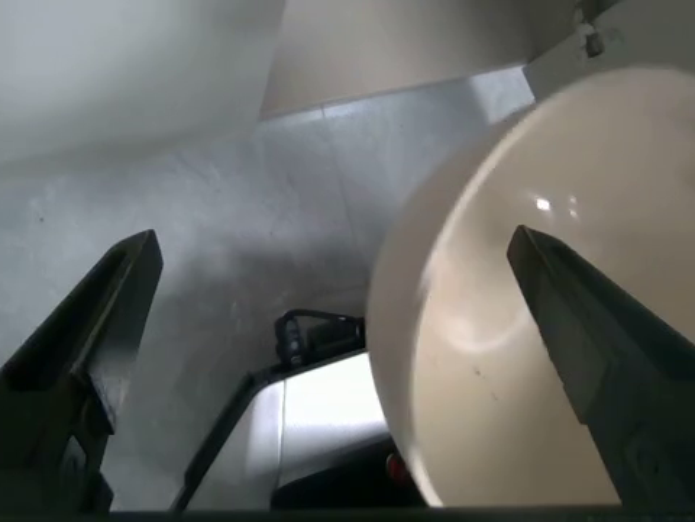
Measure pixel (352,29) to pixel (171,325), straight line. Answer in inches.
17.4
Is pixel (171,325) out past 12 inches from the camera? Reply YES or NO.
YES
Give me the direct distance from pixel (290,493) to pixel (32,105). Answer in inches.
15.2
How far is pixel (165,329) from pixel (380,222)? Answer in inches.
13.5
